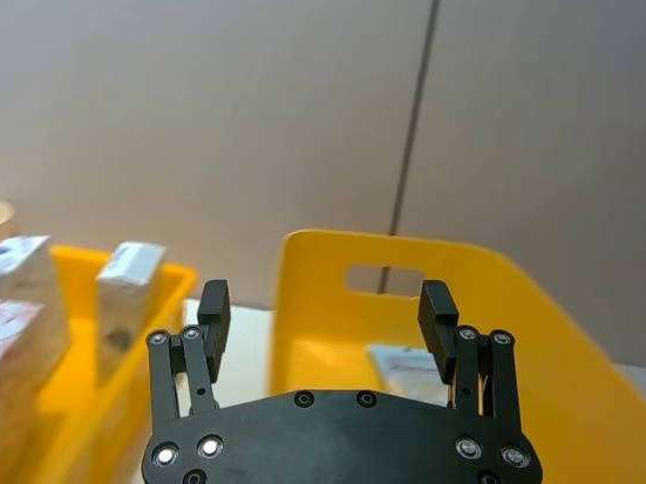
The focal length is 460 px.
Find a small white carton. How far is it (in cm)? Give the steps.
Position in the image: (127, 285)
Endpoints: (102, 381), (136, 241)
Size in pixels = sqrt((136 - 102)**2 + (381 - 241)**2) = 144 px
Physical size ~ 11.1 cm
Distance = focal length * physical size / size in pixels = 460 * 11.1 / 144 = 35.5 cm
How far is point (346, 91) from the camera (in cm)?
41.5
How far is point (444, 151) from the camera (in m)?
0.42
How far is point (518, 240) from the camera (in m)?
0.44
